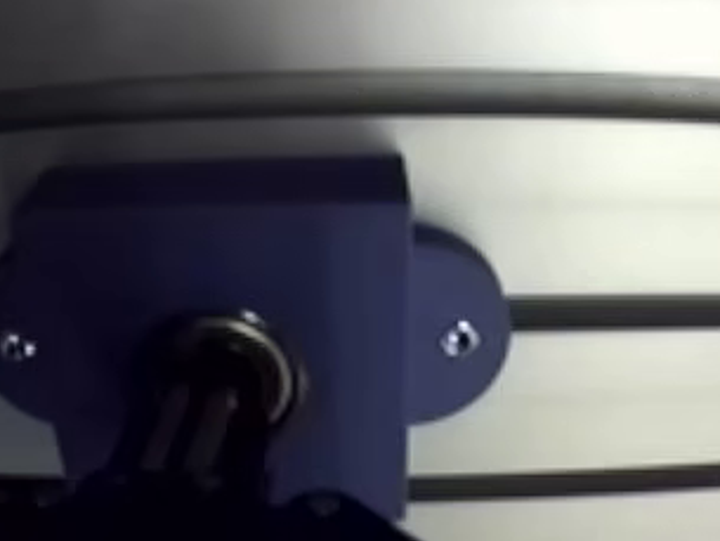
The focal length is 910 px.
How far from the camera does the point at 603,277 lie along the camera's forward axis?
0.19m

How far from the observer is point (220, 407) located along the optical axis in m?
0.16

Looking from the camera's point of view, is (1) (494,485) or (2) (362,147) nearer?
(2) (362,147)

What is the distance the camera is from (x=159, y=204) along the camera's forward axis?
6.36 inches

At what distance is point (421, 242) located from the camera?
18.3 cm

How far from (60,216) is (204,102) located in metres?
0.04

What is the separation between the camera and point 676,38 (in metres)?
0.17

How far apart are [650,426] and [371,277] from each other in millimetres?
91

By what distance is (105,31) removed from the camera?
0.17 metres

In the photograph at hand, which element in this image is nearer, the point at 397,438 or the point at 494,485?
the point at 397,438

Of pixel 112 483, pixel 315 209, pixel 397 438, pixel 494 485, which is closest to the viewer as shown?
pixel 112 483

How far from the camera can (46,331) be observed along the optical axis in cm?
16.9

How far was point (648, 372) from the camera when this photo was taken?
206mm

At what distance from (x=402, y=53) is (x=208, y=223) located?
0.162ft

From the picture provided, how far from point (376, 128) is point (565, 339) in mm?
65

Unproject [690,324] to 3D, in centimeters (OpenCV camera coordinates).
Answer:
(7.7, 1.2, 20.2)

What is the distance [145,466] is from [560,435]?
0.11 m

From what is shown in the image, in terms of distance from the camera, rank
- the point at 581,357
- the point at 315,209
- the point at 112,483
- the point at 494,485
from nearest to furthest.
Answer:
the point at 112,483 < the point at 315,209 < the point at 581,357 < the point at 494,485

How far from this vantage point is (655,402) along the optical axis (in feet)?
0.69

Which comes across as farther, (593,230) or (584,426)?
(584,426)

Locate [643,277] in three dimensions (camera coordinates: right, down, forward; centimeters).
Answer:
(6.3, 0.1, 19.4)

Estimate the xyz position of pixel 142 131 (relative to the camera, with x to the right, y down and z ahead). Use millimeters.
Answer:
(-44, -28, 178)

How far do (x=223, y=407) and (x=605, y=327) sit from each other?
9.1cm
